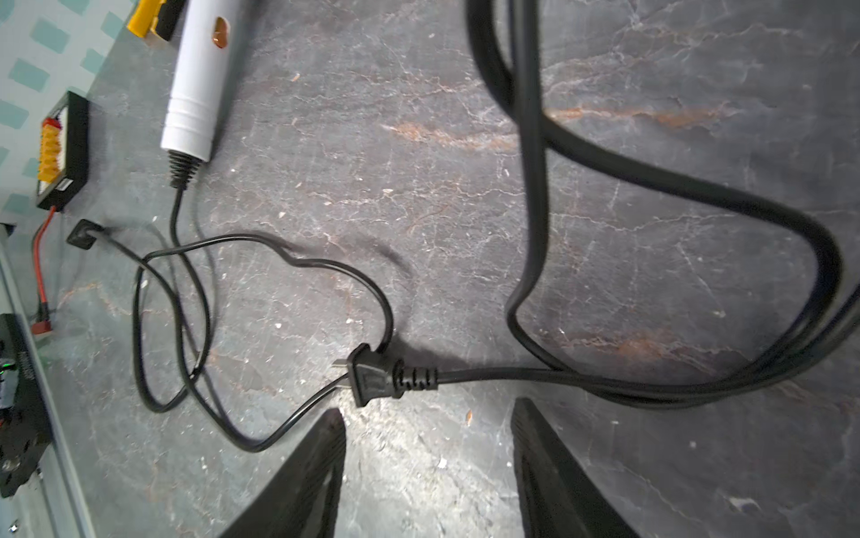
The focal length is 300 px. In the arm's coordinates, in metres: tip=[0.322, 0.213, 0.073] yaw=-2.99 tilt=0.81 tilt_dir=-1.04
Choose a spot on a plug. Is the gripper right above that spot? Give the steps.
Plug: pixel (380, 378)
Where the gripper would land: (469, 402)
Offset right in the image ~ -0.041 m
Offset up in the image ~ 0.011 m
Image right, in the arm's axes = (cos(yaw), sin(yaw)) = (cos(-2.99), sin(-2.99)) = (-0.989, -0.151)
Image up, in the arm's axes = (-sin(yaw), cos(yaw)) = (0.151, -0.989)
Move = offset right * image right + offset up * image up = -0.041 * (-0.989, -0.151) + 0.011 * (0.151, -0.989) = (0.042, -0.005) m
Target = tip + move = (0.322, 0.213) + (0.042, -0.005) = (0.364, 0.208) m
Length of the move = sqrt(0.042**2 + (-0.005)**2) = 0.042 m
Lined up (within 0.02 m)? 0.042 >= 0.02, so no
